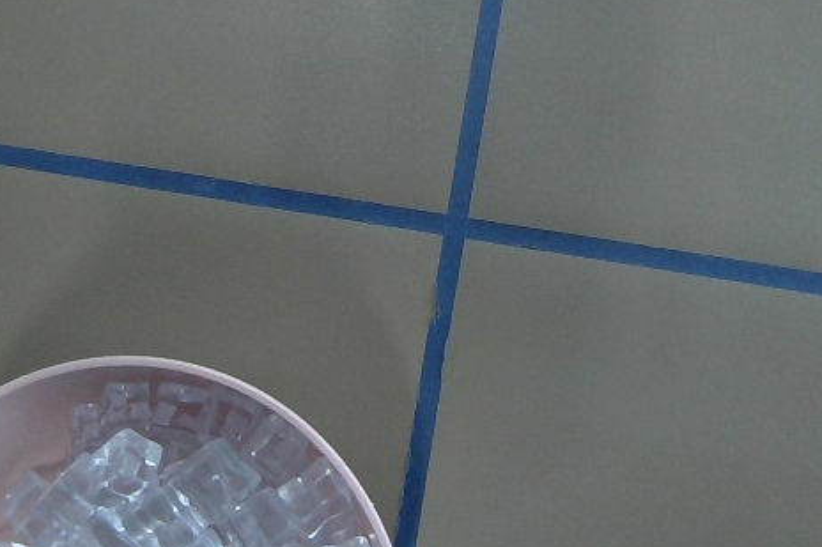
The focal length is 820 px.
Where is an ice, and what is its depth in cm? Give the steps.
Position in the image: (275, 446)
Edge pixels: (255, 428), (299, 472)
Size in the image = sqrt((299 - 255)**2 + (472 - 428)**2) = 62 px
Actual size ~ 2.4 cm
Distance from the camera = focal length * actual size / size in the image = 820 * 2.4 / 62 = 31.7 cm
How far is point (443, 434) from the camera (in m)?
0.378
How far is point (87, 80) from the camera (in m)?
0.401
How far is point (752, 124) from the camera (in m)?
0.383
